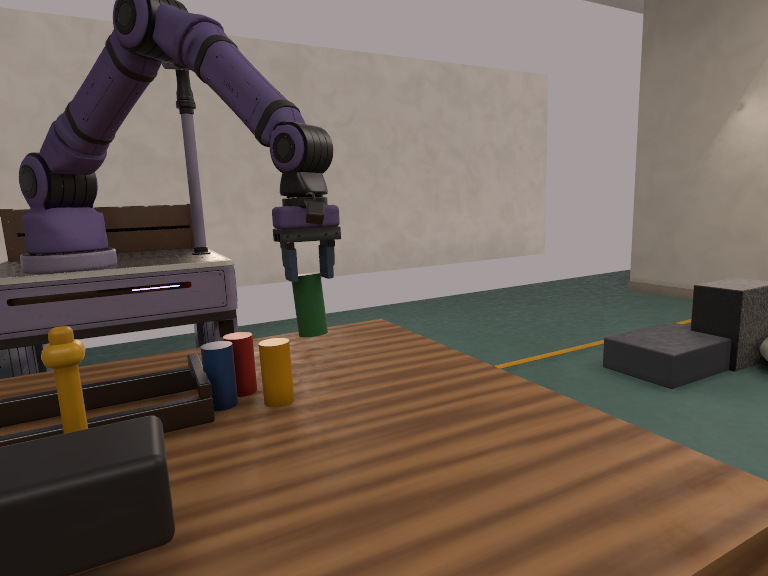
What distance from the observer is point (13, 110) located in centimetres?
540.7

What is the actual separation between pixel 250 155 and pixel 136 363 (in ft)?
20.247

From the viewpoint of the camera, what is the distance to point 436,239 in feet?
27.191

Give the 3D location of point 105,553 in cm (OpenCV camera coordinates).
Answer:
(-21.2, 20.2, 36.0)

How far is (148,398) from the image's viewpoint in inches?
31.57

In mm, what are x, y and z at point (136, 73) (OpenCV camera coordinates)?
(-462, -400, 881)

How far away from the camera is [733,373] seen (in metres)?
2.829

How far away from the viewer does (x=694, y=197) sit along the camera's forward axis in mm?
4753

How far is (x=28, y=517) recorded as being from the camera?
0.334 m

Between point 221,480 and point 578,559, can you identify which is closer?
point 578,559

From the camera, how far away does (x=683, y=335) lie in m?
2.950

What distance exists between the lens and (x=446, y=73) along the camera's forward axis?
793.6cm

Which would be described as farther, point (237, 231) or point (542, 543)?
point (237, 231)

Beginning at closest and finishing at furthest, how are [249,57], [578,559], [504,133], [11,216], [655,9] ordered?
[578,559]
[11,216]
[655,9]
[249,57]
[504,133]

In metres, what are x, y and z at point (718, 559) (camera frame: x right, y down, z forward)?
(0.286, 0.232, 0.403)

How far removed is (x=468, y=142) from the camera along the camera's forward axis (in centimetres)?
832.4

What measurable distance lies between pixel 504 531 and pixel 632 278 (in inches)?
225.53

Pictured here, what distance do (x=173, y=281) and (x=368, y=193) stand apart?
6.629 metres

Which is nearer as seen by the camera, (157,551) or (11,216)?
(157,551)

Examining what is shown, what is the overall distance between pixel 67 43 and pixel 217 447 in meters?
6.781

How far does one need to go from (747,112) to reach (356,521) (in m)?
5.356

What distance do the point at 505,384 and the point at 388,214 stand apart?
7121 millimetres

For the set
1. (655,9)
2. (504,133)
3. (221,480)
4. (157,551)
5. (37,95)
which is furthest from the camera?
(504,133)
